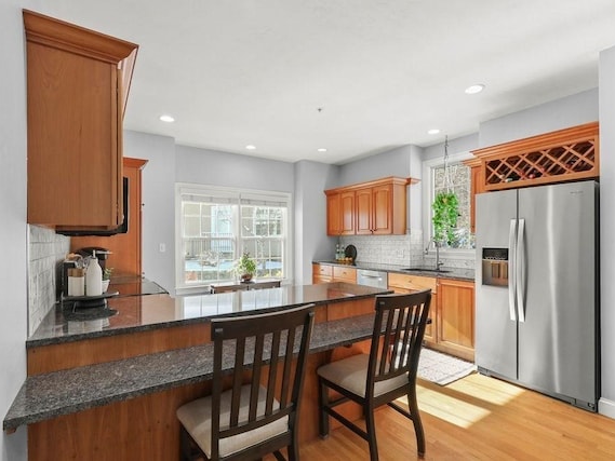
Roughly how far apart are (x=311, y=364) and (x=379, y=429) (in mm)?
705

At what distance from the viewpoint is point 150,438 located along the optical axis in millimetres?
1698

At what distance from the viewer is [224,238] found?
554 centimetres

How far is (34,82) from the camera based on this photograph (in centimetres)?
143

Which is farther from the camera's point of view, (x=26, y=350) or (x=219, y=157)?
(x=219, y=157)

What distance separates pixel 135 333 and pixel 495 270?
3.05 meters

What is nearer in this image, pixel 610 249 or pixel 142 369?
pixel 142 369

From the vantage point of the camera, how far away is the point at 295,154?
5633mm

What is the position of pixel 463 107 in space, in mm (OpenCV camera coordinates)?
(1620, -1280, 3558)

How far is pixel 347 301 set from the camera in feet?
7.85

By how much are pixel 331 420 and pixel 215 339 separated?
150cm

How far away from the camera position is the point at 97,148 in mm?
1541

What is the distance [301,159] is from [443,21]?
12.8 feet

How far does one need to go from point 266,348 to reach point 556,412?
238cm

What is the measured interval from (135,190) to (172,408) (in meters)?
2.77

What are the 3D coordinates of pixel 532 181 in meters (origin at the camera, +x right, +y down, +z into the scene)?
(2.03, -0.44, 3.07)

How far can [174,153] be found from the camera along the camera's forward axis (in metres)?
4.84

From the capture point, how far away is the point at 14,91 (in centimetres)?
121

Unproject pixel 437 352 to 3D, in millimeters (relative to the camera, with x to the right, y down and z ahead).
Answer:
(1501, 1411, 3964)

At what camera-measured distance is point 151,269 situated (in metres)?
4.63

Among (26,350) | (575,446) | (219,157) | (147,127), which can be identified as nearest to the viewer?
(26,350)

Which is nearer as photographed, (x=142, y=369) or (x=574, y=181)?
(x=142, y=369)

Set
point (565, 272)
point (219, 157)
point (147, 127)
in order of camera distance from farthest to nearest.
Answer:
point (219, 157), point (147, 127), point (565, 272)
